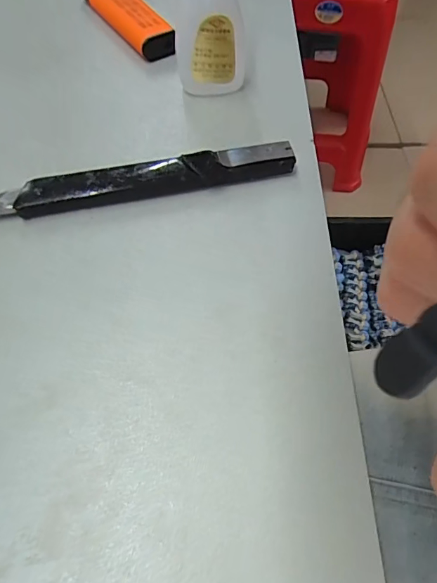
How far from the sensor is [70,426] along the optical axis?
0.450ft

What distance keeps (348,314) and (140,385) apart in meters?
0.894

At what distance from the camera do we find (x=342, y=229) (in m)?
1.059

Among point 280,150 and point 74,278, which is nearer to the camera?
point 74,278

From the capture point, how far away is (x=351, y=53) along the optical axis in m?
1.315

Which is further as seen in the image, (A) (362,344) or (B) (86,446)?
(A) (362,344)

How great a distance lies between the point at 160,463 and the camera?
0.429 feet

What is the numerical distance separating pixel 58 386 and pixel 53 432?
0.64 inches

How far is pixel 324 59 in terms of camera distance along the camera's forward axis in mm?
1295

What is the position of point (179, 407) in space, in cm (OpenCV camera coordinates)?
(-1.3, 4.1, 14.1)

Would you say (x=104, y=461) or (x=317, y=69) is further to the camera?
(x=317, y=69)

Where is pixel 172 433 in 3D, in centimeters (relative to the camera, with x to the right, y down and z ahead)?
(-1.5, 4.8, 13.6)

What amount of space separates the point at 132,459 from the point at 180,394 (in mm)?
26

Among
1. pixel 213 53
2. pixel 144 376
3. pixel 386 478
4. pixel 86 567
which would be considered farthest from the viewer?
pixel 386 478

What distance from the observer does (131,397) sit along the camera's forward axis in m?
0.143

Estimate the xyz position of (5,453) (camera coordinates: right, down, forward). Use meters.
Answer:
(-0.067, 0.052, 0.132)

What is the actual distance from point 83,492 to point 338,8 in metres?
1.046

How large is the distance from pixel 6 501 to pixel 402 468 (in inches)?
9.83

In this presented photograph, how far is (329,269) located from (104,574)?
0.134 meters

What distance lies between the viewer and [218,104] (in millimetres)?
230

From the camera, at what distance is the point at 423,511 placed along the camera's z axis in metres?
0.255

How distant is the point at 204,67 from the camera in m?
0.220

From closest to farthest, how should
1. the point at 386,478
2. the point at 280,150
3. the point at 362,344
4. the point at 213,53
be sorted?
1. the point at 280,150
2. the point at 213,53
3. the point at 386,478
4. the point at 362,344
